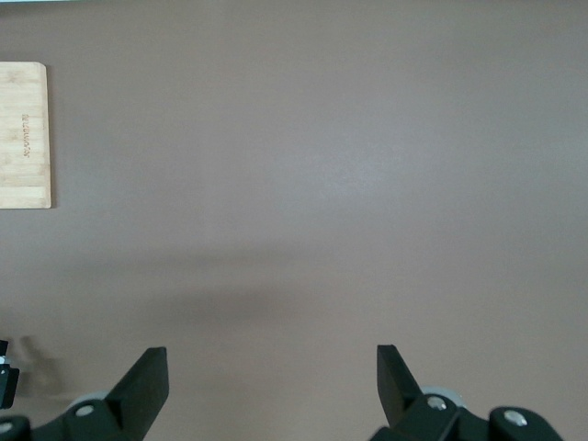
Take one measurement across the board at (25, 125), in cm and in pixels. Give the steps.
True span ≈ 23.7 cm
Edge pixels: (25, 62), (25, 208)
Span in pixels = 208 − 62 = 146 px
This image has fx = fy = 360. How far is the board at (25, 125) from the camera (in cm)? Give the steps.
Distance from the camera = focal length × true span ÷ span in pixels = 360 × 23.7 ÷ 146 = 58.4 cm
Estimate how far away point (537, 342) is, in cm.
61.5
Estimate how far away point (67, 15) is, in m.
0.59
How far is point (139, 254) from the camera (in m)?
0.61
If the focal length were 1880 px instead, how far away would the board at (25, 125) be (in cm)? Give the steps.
Distance from the camera = focal length × true span ÷ span in pixels = 1880 × 23.7 ÷ 146 = 305.2 cm
